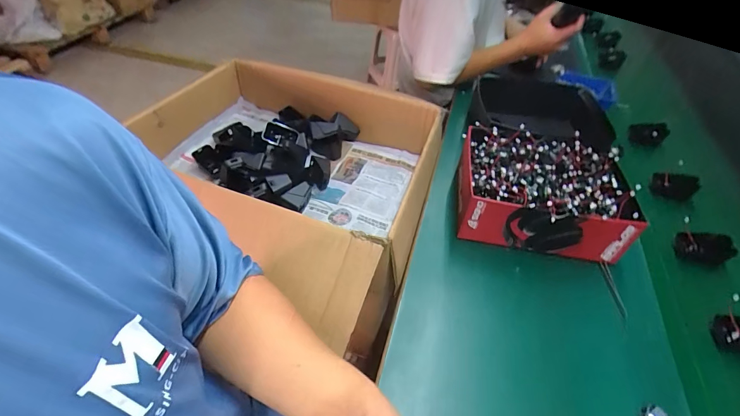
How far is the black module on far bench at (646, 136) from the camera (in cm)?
75.5
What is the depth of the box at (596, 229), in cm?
58.9
